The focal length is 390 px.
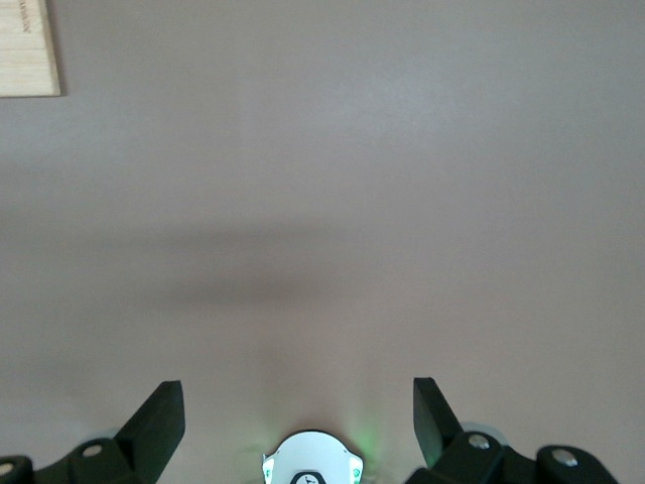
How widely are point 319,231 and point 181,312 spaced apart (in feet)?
0.921

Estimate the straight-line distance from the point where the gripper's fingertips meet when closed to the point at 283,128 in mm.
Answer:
504

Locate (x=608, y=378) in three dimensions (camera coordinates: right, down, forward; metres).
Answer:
(0.503, 0.240, 0.686)

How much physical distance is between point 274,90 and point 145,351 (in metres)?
0.504

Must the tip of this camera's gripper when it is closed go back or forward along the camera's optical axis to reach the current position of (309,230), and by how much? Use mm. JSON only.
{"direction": "forward", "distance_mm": 476}

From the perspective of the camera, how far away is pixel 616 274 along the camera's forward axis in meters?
0.643

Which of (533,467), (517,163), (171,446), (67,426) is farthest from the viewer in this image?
(67,426)

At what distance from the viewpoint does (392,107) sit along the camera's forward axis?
59.3 cm

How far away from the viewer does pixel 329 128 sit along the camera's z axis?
1.977 feet

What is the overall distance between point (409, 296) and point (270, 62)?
1.425 ft

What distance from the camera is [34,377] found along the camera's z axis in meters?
0.714

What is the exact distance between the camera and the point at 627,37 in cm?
56.3

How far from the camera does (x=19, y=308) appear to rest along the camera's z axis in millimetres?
684

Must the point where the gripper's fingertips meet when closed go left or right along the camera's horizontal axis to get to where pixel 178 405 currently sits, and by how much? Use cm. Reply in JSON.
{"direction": "left", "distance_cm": 4.5}

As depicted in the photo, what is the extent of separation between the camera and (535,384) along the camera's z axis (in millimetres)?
692

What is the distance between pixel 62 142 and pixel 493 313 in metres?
0.761

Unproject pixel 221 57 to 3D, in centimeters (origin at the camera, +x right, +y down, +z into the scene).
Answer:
(-15.6, -27.9, 58.3)

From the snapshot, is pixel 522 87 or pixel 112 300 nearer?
pixel 522 87

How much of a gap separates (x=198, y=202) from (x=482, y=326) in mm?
523

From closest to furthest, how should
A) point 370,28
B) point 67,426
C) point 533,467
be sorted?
1. point 533,467
2. point 370,28
3. point 67,426

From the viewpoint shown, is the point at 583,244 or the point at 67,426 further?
the point at 67,426

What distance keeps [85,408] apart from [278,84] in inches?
26.99

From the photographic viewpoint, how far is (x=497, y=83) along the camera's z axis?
22.89 inches

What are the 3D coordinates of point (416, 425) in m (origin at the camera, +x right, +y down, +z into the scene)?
(0.035, 0.069, 0.147)

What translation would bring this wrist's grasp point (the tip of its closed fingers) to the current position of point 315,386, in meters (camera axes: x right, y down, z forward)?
(-0.006, 0.199, 0.540)

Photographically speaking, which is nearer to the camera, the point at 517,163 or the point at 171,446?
the point at 171,446

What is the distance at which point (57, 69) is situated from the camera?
59.2cm
